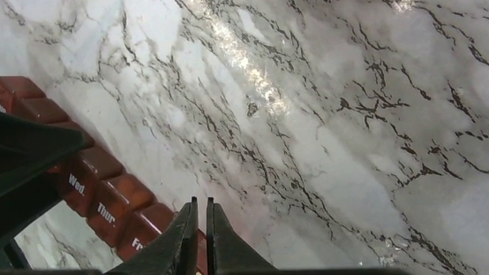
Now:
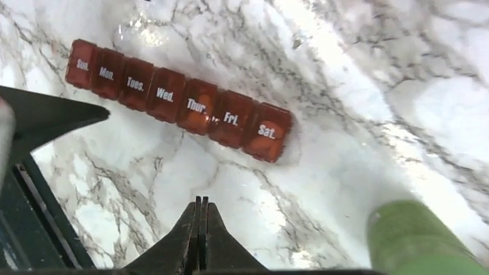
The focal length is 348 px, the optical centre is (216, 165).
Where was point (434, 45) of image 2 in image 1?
[476, 118]
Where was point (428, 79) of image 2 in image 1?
[467, 175]
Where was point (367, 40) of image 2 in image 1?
[358, 106]
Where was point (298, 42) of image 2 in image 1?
[254, 108]
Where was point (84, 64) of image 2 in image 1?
hidden
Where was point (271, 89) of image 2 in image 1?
[225, 172]
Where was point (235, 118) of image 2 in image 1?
hidden
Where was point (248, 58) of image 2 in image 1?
[191, 128]
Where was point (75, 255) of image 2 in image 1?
out of view
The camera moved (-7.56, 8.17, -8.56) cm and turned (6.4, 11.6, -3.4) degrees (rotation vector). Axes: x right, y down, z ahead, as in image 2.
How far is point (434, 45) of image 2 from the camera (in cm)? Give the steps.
Same point in image 1: (476, 118)
Lens distortion: small
With the camera's turn undone = (476, 118) rotated by (-6.4, -11.6, 3.4) degrees = (379, 172)
Disparity in y = 172 - 45 = 127 px
Pixels from centre = 172 - 165 = 7 px
Depth = (focal length * move down - pixels from centre * move ahead) / disparity = (348 * 8.17 - 7 * (-8.56)) / 127 = (2843.16 - (-59.92)) / 127 = 2903.08 / 127 = 22.9 cm
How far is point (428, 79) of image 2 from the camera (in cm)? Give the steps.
Same point in image 1: (467, 175)
Lens distortion: small
With the camera's turn undone = (467, 175) rotated by (-6.4, -11.6, 3.4) degrees = (372, 222)
Disparity in y = 222 - 79 = 143 px
Pixels from centre = 222 - 165 = 57 px
Depth = (focal length * move down - pixels from centre * move ahead) / disparity = (348 * 8.17 - 57 * (-8.56)) / 143 = (2843.16 - (-487.92)) / 143 = 3331.08 / 143 = 23.3 cm
